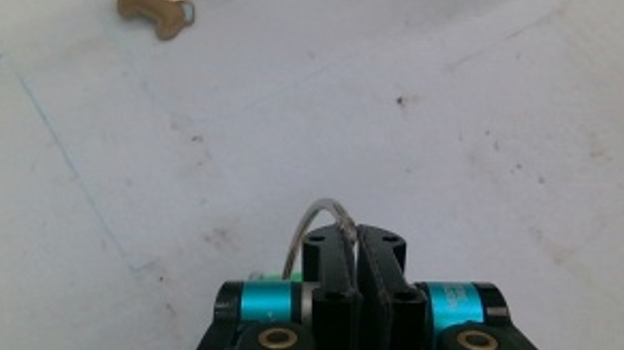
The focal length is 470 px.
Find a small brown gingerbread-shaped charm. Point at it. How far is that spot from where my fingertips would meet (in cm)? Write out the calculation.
Where the fingertips would meet: pixel (345, 273), depth ≈ 11.4 cm
Small brown gingerbread-shaped charm: pixel (174, 16), depth ≈ 26.1 cm
Ahead = object depth − fingertip depth = 26.1 − 11.4 = 14.7 cm
Right of the fingertips ≈ -8.4 cm
Down from the fingertips ≈ -13.6 cm
Straight-line distance = √(ahead² + right² + down²) = √(14.7² + (-8.4)² + (-13.6)²) = 21.7 cm
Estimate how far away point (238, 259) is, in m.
0.22
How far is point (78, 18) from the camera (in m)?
0.26
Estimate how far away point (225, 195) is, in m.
0.23
